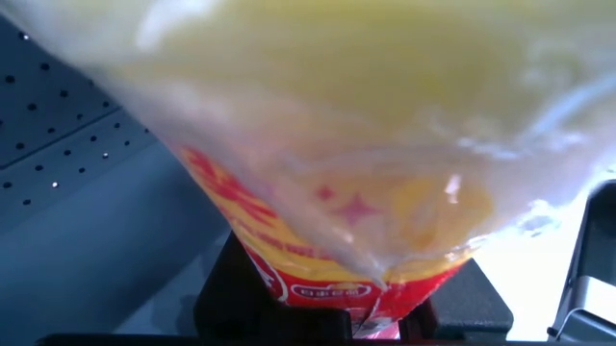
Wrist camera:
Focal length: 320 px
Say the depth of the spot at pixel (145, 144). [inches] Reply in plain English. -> Seen from the camera, the spot at pixel (145, 144) lies at a depth of 13.6 inches.
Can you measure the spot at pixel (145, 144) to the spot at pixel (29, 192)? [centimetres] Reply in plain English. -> distance from the spot at pixel (145, 144) to the spot at pixel (29, 192) is roughly 11.0 centimetres
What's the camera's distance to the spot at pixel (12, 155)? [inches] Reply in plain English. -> The estimated depth of the spot at pixel (12, 155) from the camera is 10.0 inches.
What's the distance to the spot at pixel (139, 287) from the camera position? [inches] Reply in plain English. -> Measured from the camera, the spot at pixel (139, 287) is 9.6 inches away.
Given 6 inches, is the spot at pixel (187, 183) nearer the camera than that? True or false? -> False
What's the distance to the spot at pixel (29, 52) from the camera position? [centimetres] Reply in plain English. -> The spot at pixel (29, 52) has a depth from the camera of 23.4 centimetres.
